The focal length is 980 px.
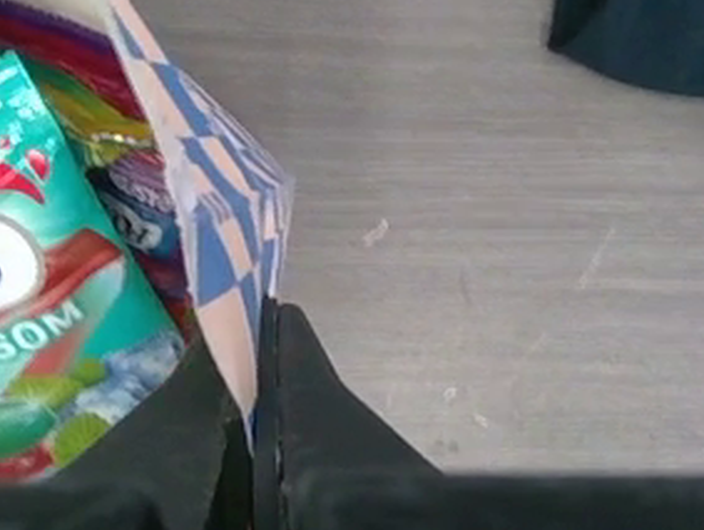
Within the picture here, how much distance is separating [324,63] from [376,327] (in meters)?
0.11

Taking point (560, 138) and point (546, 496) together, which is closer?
point (546, 496)

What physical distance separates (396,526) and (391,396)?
14.68 inches

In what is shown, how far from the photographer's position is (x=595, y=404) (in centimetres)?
42.0

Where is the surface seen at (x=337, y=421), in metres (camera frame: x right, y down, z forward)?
(-0.002, 0.015, 0.096)

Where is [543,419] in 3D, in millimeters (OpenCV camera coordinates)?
(78, 63, 417)

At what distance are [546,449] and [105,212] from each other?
0.25 m

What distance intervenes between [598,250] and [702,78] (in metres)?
0.08

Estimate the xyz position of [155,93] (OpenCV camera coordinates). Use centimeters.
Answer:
(-2.4, -2.1, 11.9)

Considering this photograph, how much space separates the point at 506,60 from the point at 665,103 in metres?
0.07

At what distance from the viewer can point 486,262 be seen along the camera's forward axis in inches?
15.92

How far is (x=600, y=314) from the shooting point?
0.42m

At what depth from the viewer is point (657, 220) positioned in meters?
0.41

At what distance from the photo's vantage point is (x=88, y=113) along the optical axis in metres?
0.23

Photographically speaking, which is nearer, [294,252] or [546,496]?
[546,496]

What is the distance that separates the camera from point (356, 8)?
1.256ft

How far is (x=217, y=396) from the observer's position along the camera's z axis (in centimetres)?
10.2

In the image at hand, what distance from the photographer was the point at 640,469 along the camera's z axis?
16.81 inches

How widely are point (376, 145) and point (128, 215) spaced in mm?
162

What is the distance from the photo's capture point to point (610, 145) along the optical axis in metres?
0.41
